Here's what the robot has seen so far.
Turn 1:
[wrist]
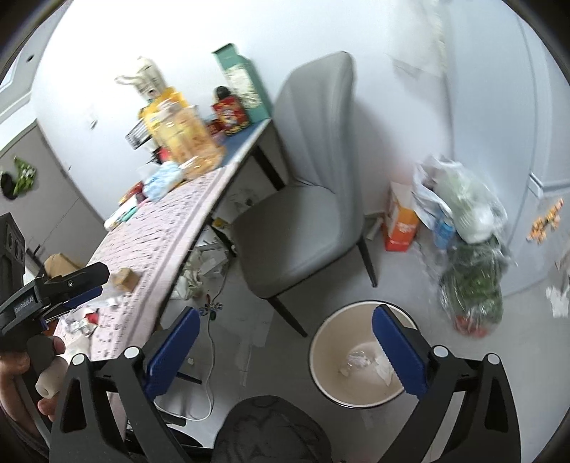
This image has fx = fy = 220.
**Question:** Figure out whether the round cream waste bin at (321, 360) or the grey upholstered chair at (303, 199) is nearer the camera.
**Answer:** Should be the round cream waste bin.

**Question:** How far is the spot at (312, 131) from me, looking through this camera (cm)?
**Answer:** The camera is 65.6 cm from the spot at (312, 131).

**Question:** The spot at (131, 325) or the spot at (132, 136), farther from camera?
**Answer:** The spot at (132, 136) lies farther out.

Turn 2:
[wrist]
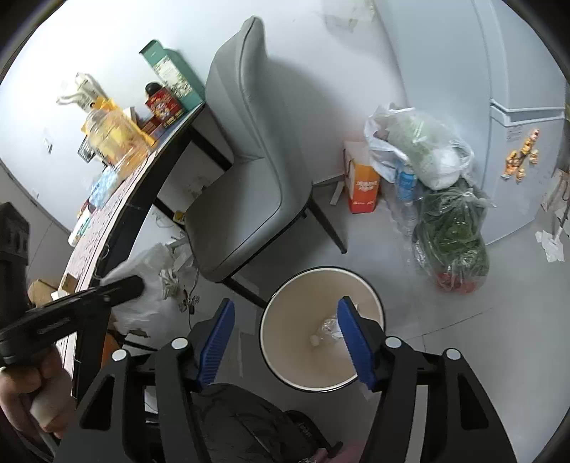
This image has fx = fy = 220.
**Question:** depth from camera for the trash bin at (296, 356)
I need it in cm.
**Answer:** Depth: 47.4 cm.

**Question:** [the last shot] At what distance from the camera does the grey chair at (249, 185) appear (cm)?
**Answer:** Approximately 68.7 cm.

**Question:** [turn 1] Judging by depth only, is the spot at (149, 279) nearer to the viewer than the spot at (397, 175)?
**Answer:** yes

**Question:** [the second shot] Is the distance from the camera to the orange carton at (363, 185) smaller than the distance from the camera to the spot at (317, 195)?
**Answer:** yes

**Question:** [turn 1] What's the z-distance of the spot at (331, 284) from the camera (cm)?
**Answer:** 100.9 cm from the camera.

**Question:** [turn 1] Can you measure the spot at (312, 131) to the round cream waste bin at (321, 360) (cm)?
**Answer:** Straight line: 67.6 cm.

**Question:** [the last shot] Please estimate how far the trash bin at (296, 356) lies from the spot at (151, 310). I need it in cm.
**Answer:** That's roughly 40.3 cm.

